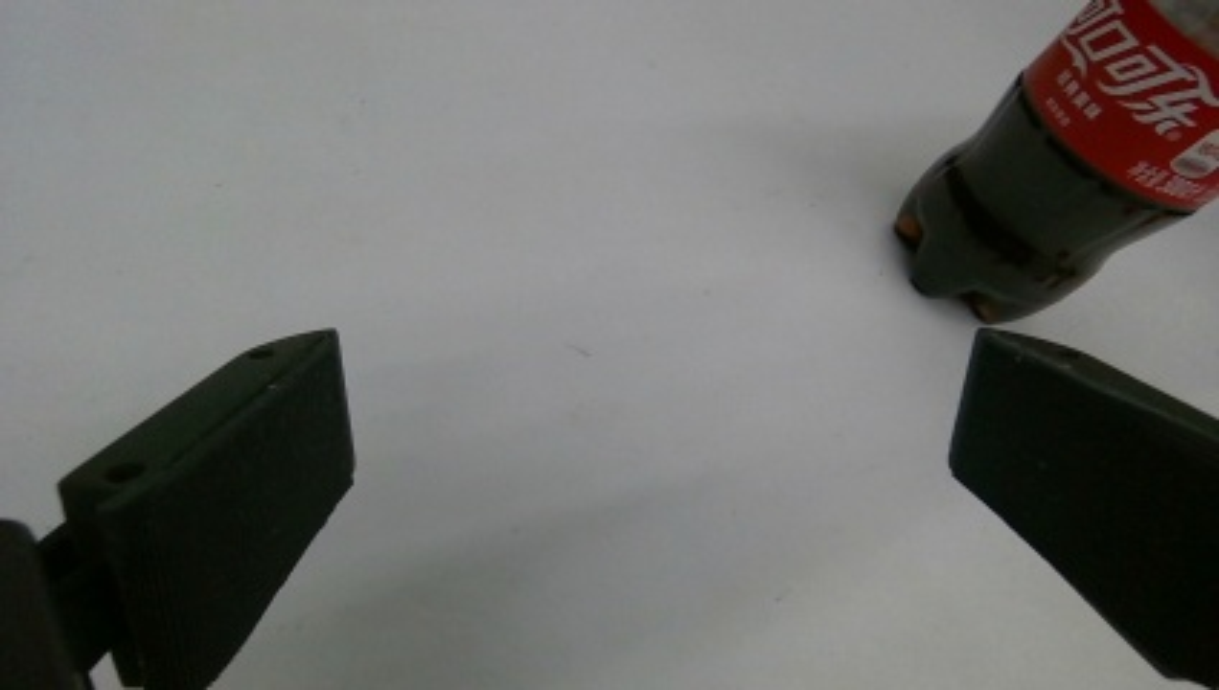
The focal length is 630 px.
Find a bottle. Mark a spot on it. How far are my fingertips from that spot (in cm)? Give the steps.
Where the fingertips would meet: pixel (665, 356), depth ≈ 11.2 cm
Bottle: pixel (1085, 165), depth ≈ 16.6 cm
Ahead = object depth − fingertip depth = 16.6 − 11.2 = 5.4 cm
Right of the fingertips ≈ 11.8 cm
Down from the fingertips ≈ -5.0 cm
Straight-line distance = √(ahead² + right² + down²) = √(5.4² + 11.8² + (-5.0)²) = 13.9 cm
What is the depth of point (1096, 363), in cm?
7.9
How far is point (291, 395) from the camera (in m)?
0.076
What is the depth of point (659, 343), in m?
0.174
